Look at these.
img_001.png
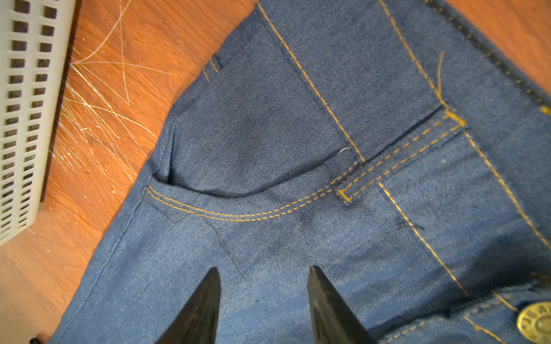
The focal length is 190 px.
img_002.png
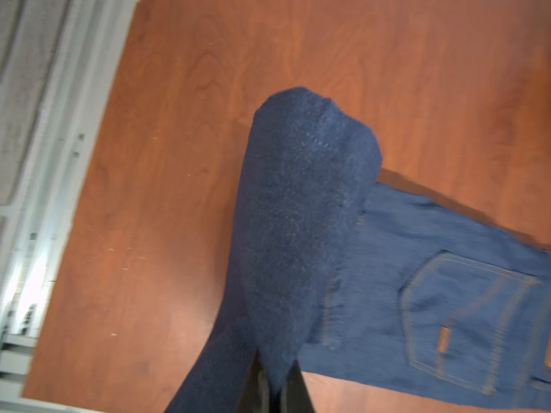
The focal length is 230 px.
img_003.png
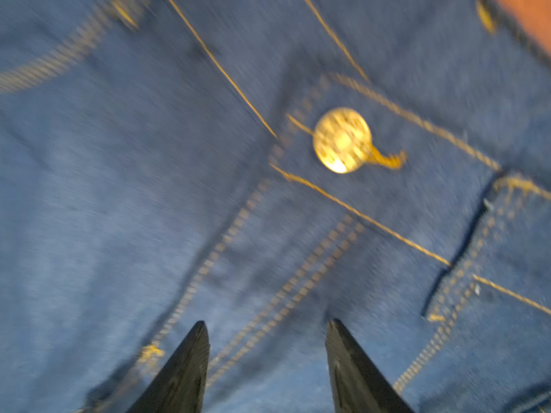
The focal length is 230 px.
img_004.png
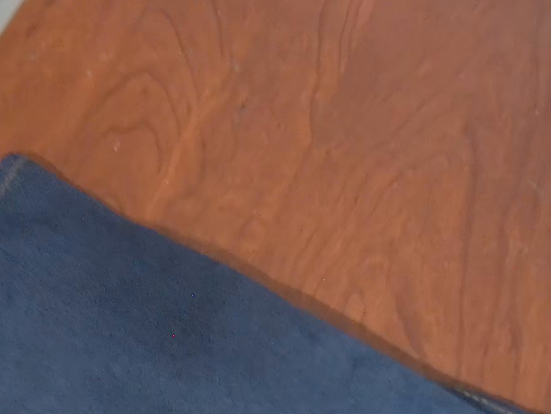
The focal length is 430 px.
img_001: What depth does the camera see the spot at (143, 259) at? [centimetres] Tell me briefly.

Somewhere near 17.9 centimeters.

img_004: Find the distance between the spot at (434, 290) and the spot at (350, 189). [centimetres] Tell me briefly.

Just about 6.6 centimeters.

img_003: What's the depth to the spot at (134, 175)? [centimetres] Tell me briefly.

Estimated at 11.8 centimeters.

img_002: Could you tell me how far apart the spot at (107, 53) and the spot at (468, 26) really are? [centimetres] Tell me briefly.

Just about 46.8 centimeters.

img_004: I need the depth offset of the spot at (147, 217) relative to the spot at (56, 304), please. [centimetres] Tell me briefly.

Approximately 3.1 centimeters.

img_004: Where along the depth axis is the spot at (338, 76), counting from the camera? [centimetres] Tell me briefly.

Roughly 28.5 centimeters from the viewpoint.

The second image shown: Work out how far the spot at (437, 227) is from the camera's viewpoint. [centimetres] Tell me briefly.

Roughly 30.8 centimeters.

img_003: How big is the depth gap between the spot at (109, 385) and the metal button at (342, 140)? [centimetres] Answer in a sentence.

The gap is 8.7 centimeters.

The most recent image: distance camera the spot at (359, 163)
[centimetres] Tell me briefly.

26.8 centimeters or so.

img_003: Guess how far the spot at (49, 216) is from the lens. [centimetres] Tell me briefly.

Estimated at 13.4 centimeters.

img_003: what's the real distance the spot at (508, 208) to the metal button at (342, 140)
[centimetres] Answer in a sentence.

I'd say 6.5 centimeters.

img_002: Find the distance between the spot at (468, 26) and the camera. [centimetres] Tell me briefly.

32.6 centimeters or so.

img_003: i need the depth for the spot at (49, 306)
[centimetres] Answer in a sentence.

I'd estimate 16.1 centimeters.

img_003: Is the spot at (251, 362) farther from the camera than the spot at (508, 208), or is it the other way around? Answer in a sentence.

The spot at (251, 362) lies farther out.

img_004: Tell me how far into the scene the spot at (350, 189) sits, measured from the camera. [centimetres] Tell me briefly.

About 26.0 centimeters.

